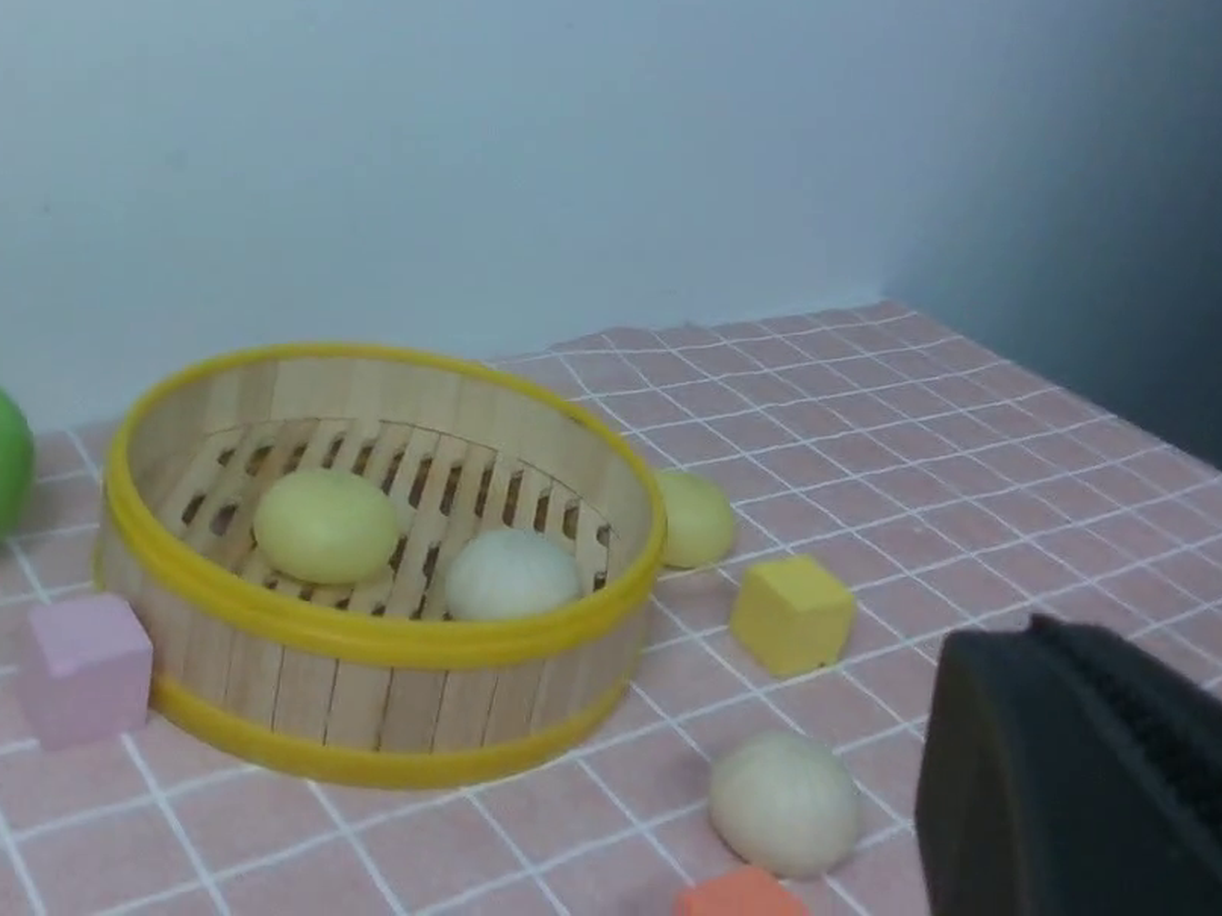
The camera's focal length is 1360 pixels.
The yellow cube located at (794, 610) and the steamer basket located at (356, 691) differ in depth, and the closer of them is the steamer basket.
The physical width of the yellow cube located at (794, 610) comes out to 0.05 m.
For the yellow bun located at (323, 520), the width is 0.05 m.
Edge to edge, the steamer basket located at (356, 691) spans 0.19 m.
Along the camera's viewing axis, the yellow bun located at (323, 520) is 0.50 m out.
